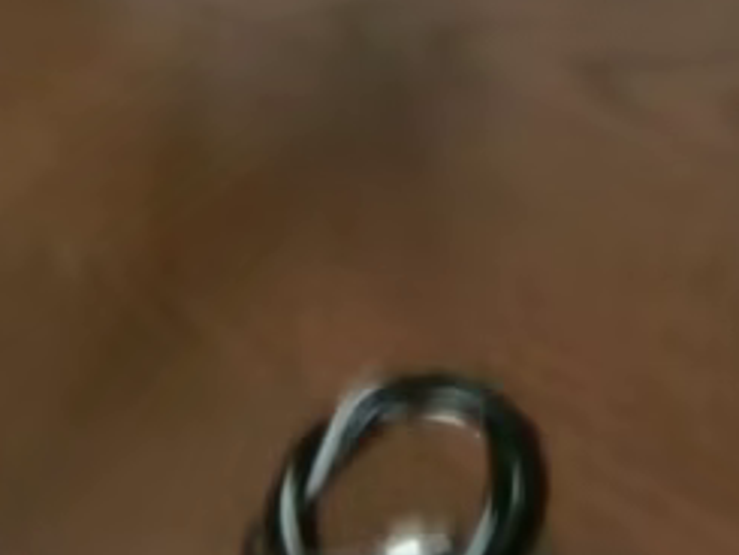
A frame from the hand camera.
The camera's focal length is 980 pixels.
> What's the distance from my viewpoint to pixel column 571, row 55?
Looks like 56.4cm.
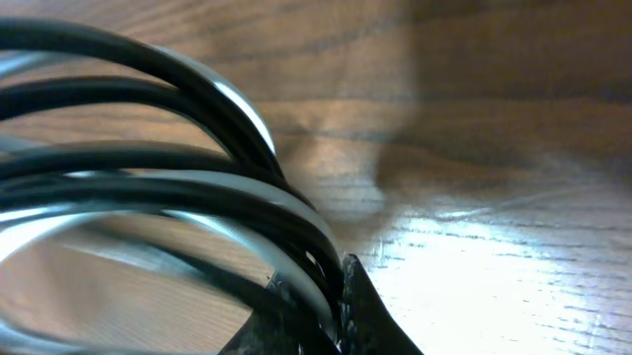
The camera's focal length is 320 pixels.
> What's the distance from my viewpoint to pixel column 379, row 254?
Looks like 12.9cm.
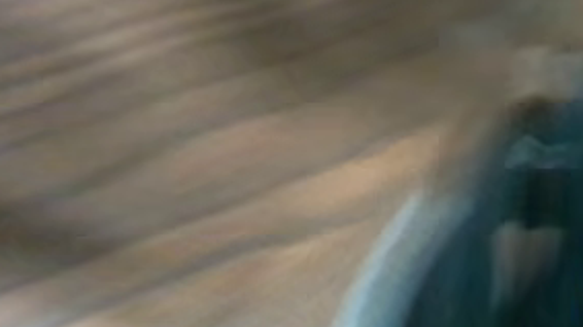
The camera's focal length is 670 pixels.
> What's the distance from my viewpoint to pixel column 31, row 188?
Looks like 19.8cm.
